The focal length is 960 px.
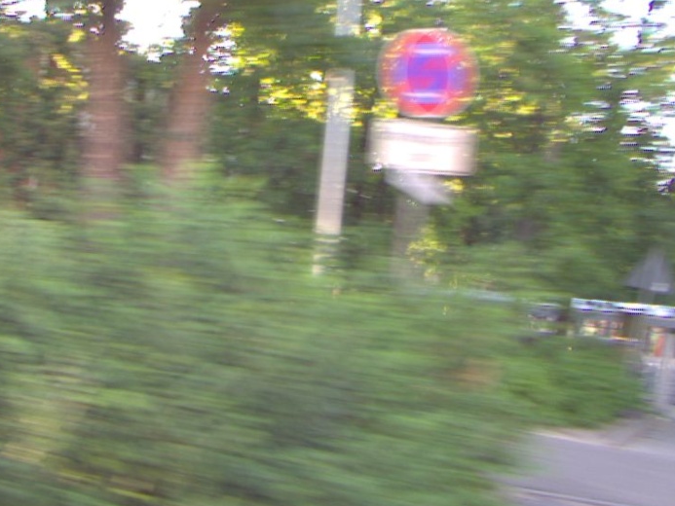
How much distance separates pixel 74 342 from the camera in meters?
4.24

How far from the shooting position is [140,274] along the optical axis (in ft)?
16.7

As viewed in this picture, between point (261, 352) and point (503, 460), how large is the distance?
6.84 ft

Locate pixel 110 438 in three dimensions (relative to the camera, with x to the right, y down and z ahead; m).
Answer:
(-1.02, 0.81, 4.24)

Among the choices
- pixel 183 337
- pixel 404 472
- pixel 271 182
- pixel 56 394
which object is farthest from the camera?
pixel 271 182

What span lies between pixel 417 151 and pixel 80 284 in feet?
9.77

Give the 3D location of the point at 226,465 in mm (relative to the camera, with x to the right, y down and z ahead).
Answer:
(-485, 901, 4179)

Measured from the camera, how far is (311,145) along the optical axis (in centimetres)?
2026

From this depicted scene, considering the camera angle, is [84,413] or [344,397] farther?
[344,397]

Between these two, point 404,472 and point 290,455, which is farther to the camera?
point 404,472

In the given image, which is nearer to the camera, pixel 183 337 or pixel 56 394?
pixel 56 394

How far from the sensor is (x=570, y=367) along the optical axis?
15.9 m

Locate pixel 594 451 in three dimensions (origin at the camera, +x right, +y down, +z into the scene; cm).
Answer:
(302, 234, 1237)

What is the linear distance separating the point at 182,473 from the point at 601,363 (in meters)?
15.1

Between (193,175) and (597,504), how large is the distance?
4.85 metres

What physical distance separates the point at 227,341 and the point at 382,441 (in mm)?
909

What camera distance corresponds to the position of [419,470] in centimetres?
537

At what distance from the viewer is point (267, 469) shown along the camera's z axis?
4207 millimetres

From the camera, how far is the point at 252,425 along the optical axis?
3949mm

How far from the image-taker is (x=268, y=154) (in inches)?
812

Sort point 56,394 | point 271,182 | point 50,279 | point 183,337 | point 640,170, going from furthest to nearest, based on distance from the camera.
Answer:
point 271,182 > point 640,170 > point 50,279 > point 183,337 > point 56,394

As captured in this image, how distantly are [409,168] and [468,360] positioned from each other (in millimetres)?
1428

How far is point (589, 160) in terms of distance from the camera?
1690 cm
